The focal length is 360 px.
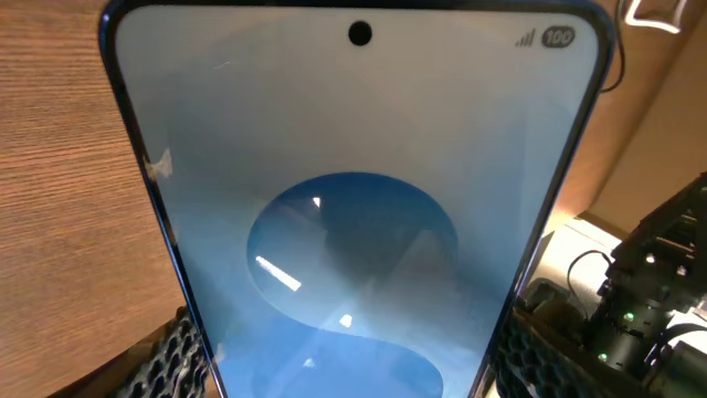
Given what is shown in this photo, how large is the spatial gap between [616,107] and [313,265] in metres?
0.741

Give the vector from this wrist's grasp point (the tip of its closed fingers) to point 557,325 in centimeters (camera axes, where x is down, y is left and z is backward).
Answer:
(11.7, -24.4, -33.1)

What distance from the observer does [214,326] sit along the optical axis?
3.27 inches

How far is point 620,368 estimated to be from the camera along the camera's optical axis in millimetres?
365

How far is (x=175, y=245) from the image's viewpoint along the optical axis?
0.073 m

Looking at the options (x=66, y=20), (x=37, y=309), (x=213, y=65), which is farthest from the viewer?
(x=37, y=309)

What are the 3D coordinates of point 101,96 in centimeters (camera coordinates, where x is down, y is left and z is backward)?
(-4.6, 11.2, -15.7)

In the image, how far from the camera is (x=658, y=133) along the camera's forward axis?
770mm

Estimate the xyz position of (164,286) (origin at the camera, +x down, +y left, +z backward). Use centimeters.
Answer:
(5.5, 12.0, -22.4)

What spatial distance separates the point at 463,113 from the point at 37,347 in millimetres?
251

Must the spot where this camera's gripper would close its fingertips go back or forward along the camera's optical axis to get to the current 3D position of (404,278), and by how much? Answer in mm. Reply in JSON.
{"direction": "back", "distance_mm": 18}

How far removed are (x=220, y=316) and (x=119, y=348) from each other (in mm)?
199

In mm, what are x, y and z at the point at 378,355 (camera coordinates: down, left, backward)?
(38, -6, -88)

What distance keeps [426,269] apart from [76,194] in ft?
0.576

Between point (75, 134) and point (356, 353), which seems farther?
point (75, 134)

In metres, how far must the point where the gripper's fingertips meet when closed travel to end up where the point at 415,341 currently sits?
0.018

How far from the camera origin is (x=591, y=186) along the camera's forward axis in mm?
781

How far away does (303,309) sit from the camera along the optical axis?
8.1 centimetres

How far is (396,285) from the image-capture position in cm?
7.8

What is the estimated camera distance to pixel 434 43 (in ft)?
0.180

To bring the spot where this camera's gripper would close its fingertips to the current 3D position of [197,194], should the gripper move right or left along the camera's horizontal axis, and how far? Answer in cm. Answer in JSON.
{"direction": "left", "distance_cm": 2.8}

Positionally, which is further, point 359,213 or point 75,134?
point 75,134

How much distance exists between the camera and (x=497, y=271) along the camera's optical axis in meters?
0.077

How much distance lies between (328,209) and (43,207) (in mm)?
167

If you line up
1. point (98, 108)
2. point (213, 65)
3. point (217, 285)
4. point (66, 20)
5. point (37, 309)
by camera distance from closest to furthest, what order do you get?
1. point (213, 65)
2. point (217, 285)
3. point (66, 20)
4. point (98, 108)
5. point (37, 309)

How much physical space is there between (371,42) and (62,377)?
0.269 m
